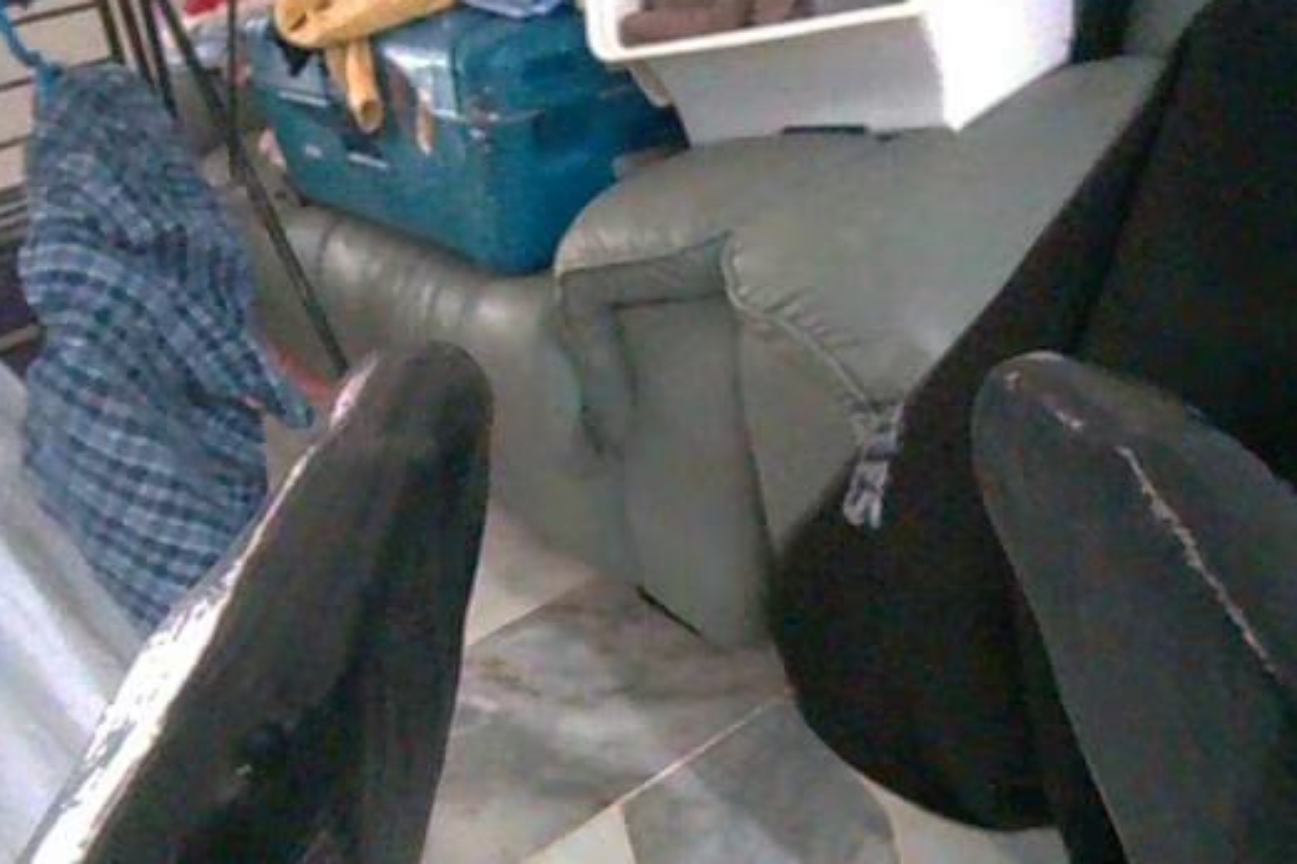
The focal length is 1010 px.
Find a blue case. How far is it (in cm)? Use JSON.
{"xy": [533, 125], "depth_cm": 93.7}
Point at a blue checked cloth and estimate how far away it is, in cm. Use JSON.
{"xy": [153, 382], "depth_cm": 63.0}
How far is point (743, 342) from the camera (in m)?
0.76
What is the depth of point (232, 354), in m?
0.70
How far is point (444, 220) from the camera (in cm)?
103.9
